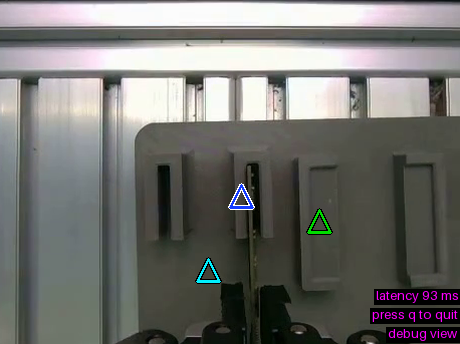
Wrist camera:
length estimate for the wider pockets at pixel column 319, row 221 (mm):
58
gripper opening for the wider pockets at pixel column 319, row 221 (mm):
18
